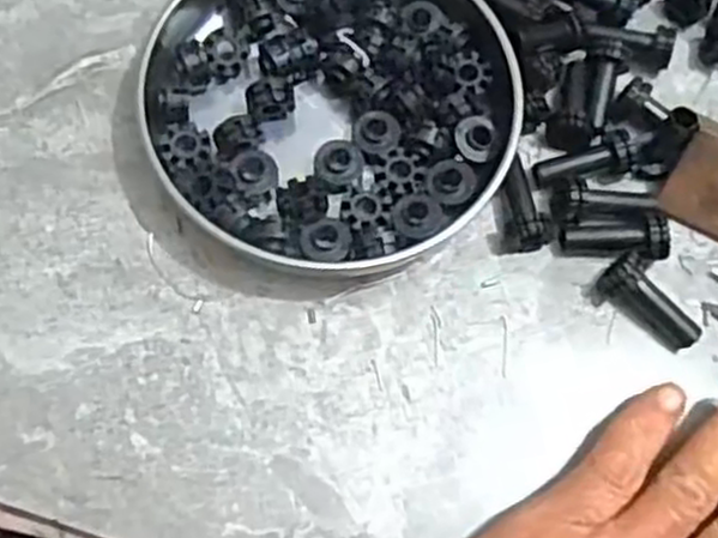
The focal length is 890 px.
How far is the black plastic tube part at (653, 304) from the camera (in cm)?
32.2
